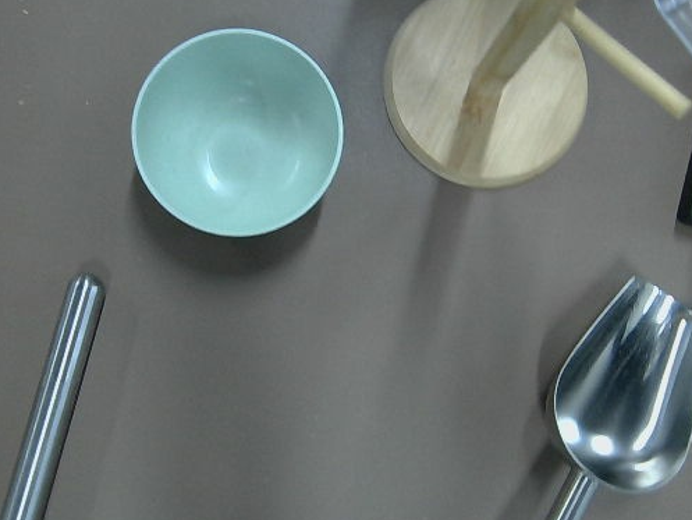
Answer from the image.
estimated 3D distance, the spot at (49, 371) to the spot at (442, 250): 0.281 m
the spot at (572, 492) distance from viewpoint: 0.410 m
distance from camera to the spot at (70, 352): 0.425 m
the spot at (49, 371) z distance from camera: 0.421 m
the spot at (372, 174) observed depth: 0.469 m
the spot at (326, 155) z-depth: 0.427 m
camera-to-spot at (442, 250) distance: 0.467 m
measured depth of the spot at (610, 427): 0.435 m
